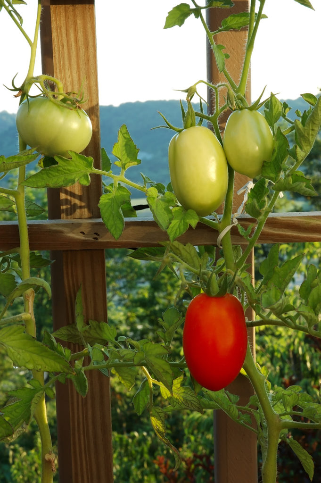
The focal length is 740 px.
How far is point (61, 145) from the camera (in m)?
0.63
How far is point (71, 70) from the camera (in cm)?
72.9
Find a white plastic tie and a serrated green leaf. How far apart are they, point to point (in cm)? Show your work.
White plastic tie: pixel (239, 212), depth ≈ 64.7 cm
Serrated green leaf: pixel (63, 172), depth ≈ 60.3 cm
Difference across the image ≈ 15.0 cm
Depth difference = 64.7 − 60.3 = 4.4 cm
Distance = √(difference across the image² + depth difference²) = √(15.0² + 4.4²) = 15.6 cm
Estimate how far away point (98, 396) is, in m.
0.78
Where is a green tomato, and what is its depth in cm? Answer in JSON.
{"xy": [197, 169], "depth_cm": 56.1}
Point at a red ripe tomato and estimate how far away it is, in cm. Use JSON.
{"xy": [215, 339], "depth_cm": 56.6}
